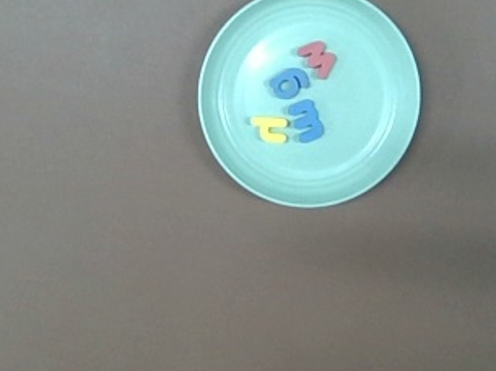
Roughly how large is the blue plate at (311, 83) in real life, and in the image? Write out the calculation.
Real span: about 19.9 cm
Opposite edges: (230, 175), (386, 18)
Span in pixels = sqrt((386 - 230)^2 + (175 - 18)^2) = 221 px
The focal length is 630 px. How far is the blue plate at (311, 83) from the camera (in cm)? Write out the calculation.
Distance from the camera = focal length * real span / span in pixels = 630 * 19.9 / 221 = 56.7 cm
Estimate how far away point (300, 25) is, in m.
0.58
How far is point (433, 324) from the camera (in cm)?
62.1
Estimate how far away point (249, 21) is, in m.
0.57
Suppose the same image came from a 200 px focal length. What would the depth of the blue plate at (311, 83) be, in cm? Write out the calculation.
Distance from the camera = focal length * real span / span in pixels = 200 * 19.9 / 221 = 18.0 cm
